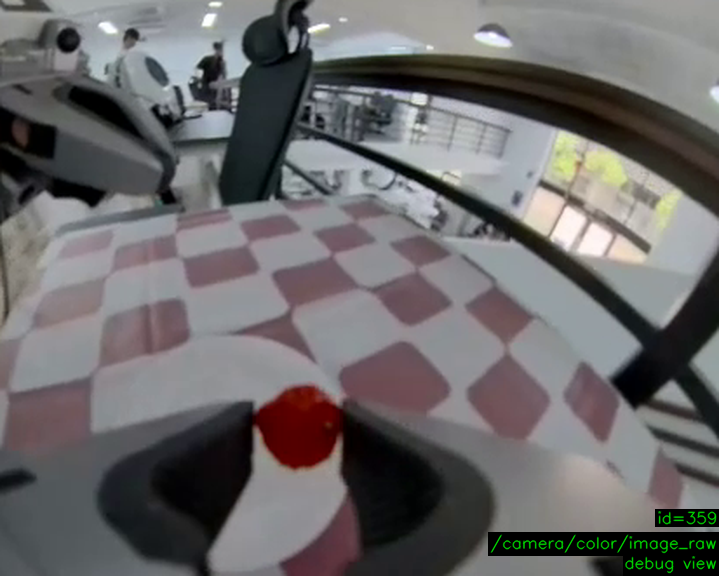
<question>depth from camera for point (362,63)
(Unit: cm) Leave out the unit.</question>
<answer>56.1</answer>
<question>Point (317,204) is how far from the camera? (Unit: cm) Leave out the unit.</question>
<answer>45.6</answer>
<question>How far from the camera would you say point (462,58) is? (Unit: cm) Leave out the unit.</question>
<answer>38.4</answer>
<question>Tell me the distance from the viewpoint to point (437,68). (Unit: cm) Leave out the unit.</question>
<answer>42.9</answer>
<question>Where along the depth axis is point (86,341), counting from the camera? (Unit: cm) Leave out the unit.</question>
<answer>15.4</answer>
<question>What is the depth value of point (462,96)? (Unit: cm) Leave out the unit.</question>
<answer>43.3</answer>
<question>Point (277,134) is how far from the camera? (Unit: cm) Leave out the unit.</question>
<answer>47.0</answer>
